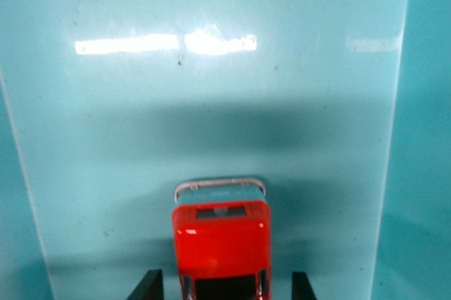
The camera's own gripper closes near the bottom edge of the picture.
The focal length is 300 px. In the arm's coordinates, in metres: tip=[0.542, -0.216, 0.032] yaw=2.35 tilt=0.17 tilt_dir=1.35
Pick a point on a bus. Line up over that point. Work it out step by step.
Bus: pixel (223, 276)
Going straight down, the gripper lands at: (229, 285)
Offset right in the image: about -0.004 m
Offset up in the image: about 0.018 m
Image right, in the arm's axes = (cos(yaw), sin(yaw)) = (cos(2.35), sin(2.35)) = (-0.703, 0.711)
Image up, in the arm's axes = (-sin(yaw), cos(yaw)) = (-0.711, -0.703)
Move = offset right * image right + offset up * image up = -0.004 * (-0.703, 0.711) + 0.018 * (-0.711, -0.703) = (-0.010, -0.015) m
Goal = tip + move = (0.542, -0.216) + (-0.010, -0.015) = (0.532, -0.231) m
Length of the move = sqrt((-0.010)^2 + (-0.015)^2) = 0.018 m
Lined up to begin with (within 0.02 m)? 0.018 < 0.02, so yes
